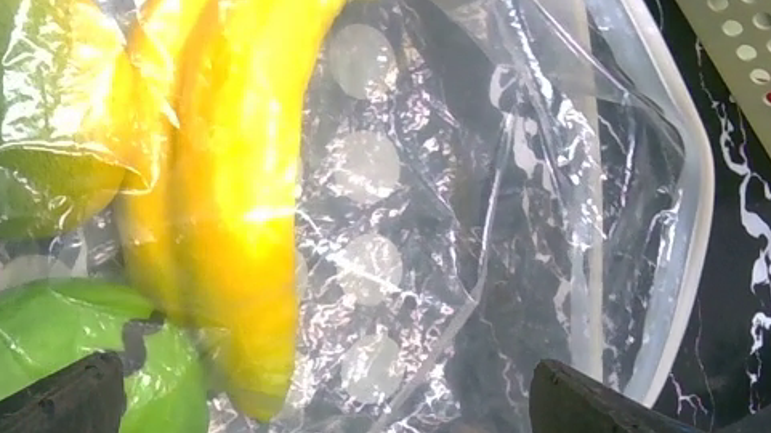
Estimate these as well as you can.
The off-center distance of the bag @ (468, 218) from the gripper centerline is 61 millimetres right.
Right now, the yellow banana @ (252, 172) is 67 millimetres from the gripper tips.
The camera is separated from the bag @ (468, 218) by 301 millimetres.
